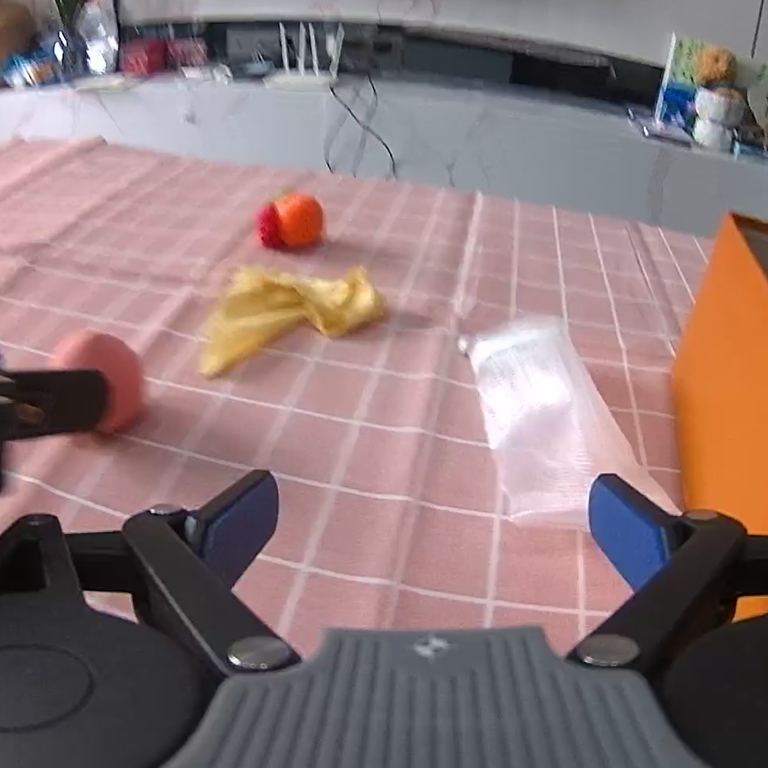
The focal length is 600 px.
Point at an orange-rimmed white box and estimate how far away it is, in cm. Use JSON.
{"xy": [746, 351], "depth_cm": 24.1}
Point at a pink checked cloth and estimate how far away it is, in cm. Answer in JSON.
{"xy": [24, 244], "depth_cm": 42.8}
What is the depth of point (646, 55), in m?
1.523
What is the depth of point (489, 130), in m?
1.490
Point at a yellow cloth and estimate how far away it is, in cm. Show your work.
Position in the image: (262, 305)
Endpoints: (206, 329), (367, 277)
Apparent size = √((367 − 206)² + (329 − 277)²) = 169 px
Actual size ≈ 10.9 cm
Distance from the camera = focal length × actual size / apparent size = 600 × 10.9 / 169 = 38.7 cm
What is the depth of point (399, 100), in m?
1.486
